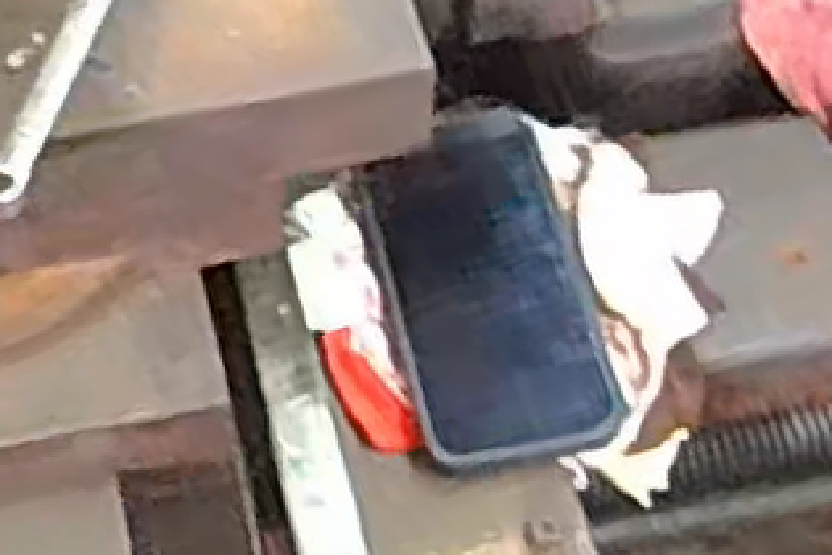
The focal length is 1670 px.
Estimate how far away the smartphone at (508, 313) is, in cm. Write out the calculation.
Opposite edges: (439, 124), (541, 460)
Physical size across the view ≈ 14.6 cm
Apparent size = √((541 − 439)² + (460 − 124)²) = 351 px
Distance = focal length × physical size / apparent size = 1670 × 14.6 / 351 = 69.5 cm
